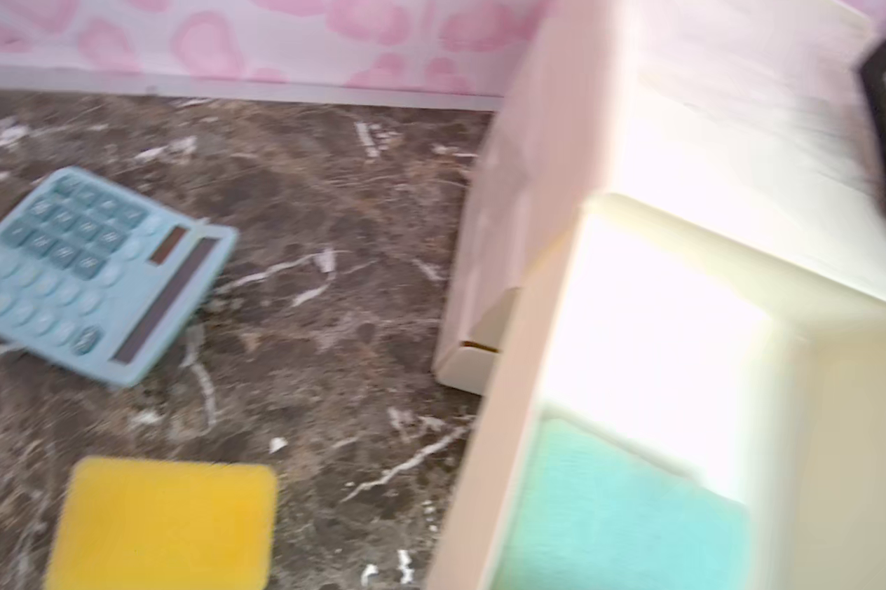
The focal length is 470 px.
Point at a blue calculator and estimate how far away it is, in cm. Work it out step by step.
Pixel: (84, 275)
Endpoints: (46, 356), (120, 187)
Size in the image = √((120 - 46)² + (356 - 187)²) = 184 px
Physical size ≈ 12.2 cm
Depth = focal length × physical size / size in the image = 470 × 12.2 / 184 = 31.2 cm
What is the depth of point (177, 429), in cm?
30.8
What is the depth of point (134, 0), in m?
0.363
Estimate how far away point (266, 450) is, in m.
0.320
